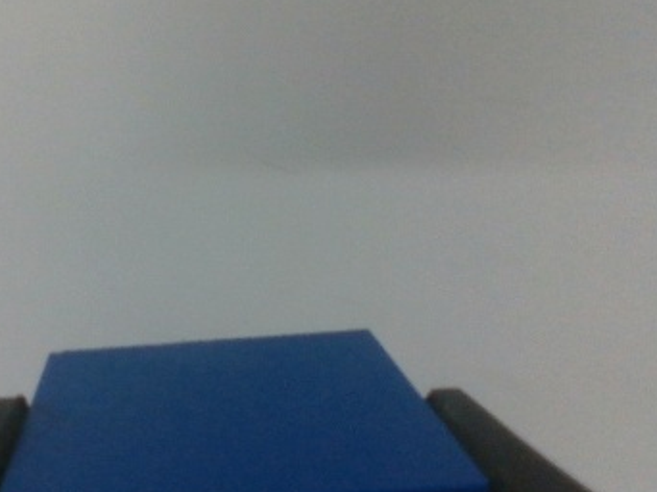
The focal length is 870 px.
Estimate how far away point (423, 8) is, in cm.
21.7
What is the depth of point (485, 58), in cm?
22.0
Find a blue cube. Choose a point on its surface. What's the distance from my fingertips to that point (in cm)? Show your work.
Where the fingertips would meet: pixel (244, 459), depth: about 11.9 cm
Blue cube: pixel (235, 464), depth: about 10.4 cm
Forward = object depth - fingertip depth = 10.4 - 11.9 = -1.5 cm
Right of the fingertips: about -0.2 cm
Down from the fingertips: about -0.3 cm
Straight-line distance = sqrt(forward^2 + right^2 + down^2) = sqrt((-1.5)^2 + (-0.2)^2 + (-0.3)^2) = 1.5 cm
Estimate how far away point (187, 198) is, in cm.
22.3
